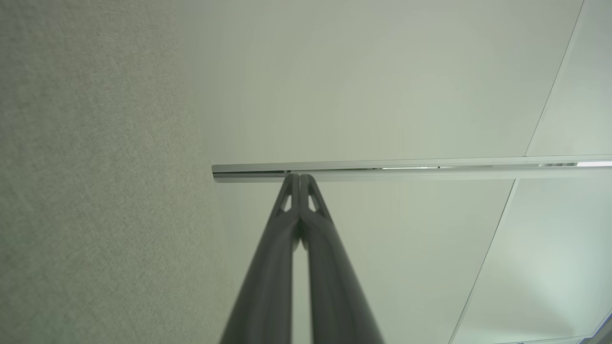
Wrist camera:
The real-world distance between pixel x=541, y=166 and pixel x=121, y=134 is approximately 104 centimetres.
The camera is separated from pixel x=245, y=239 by 87 centimetres.
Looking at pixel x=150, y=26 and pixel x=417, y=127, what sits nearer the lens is pixel x=150, y=26.
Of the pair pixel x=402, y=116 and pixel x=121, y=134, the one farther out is pixel x=402, y=116.
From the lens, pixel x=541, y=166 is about 71 centimetres away.
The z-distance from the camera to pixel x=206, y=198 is 39 centimetres.
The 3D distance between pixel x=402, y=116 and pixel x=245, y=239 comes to 69 centimetres.
